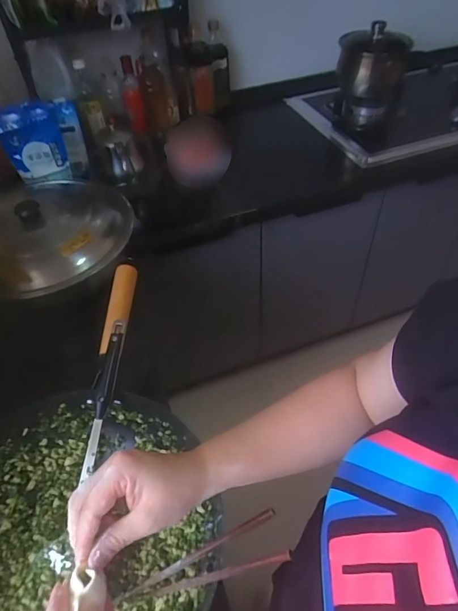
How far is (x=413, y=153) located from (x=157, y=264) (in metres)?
0.756

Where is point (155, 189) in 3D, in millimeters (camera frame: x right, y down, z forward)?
(-182, -286, 1022)

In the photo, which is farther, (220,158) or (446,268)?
(446,268)

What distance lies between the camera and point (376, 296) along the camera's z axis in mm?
1346

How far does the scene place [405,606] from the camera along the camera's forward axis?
203 mm

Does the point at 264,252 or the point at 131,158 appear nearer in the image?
the point at 131,158

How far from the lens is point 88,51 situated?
3.559 ft

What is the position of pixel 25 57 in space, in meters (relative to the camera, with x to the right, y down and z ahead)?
(-0.474, -0.578, 0.967)

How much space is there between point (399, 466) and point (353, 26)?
62.43 inches

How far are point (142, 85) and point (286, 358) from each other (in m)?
0.954

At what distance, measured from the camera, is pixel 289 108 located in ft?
4.556

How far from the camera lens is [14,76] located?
100.2 cm

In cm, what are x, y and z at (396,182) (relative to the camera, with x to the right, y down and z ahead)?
(44.2, -32.5, 109.3)

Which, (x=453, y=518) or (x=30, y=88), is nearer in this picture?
(x=453, y=518)

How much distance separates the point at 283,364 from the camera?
148.3 centimetres

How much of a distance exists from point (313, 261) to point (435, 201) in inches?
15.43

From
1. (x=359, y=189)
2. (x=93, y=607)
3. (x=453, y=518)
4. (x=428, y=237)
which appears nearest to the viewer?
(x=453, y=518)

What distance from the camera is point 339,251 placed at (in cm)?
116.1

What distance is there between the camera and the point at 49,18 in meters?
0.978

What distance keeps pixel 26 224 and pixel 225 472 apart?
589 millimetres

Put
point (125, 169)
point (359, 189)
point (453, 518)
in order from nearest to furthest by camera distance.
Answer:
1. point (453, 518)
2. point (125, 169)
3. point (359, 189)

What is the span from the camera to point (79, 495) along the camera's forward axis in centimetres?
32.0

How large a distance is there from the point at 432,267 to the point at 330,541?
1.239m
